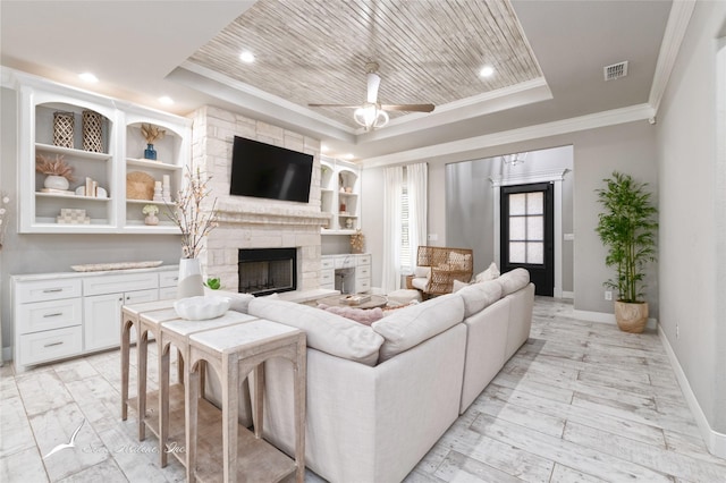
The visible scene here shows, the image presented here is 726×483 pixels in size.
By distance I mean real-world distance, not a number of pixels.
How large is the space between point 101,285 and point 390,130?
13.8 ft

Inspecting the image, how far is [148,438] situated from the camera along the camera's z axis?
192 centimetres

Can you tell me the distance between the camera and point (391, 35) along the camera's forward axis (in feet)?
9.96

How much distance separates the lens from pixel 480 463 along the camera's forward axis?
171 cm

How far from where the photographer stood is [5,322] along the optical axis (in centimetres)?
314

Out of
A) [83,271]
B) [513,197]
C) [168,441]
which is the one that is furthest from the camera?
[513,197]

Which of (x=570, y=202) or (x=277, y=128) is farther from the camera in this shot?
(x=570, y=202)

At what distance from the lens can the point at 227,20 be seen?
8.18ft

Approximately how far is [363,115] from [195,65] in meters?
1.89

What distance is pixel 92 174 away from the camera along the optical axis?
143 inches

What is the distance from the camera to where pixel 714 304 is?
181cm

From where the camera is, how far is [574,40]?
274cm

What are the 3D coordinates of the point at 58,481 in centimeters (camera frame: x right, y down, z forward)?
(-145, 114, 159)

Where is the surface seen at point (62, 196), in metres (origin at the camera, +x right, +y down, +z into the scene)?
(-2.96, -0.44, 3.29)

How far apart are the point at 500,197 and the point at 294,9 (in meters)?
5.70

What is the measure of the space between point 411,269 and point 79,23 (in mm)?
5313

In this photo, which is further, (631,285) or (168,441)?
(631,285)

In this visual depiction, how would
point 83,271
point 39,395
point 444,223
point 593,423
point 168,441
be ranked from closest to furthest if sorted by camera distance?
point 168,441, point 593,423, point 39,395, point 83,271, point 444,223

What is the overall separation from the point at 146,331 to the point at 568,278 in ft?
22.7

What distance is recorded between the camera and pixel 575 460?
1.74 m

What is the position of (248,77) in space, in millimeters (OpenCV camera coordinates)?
(-1324, -1904, 3881)

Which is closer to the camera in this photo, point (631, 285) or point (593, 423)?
point (593, 423)

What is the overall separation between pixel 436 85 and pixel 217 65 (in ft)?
8.22
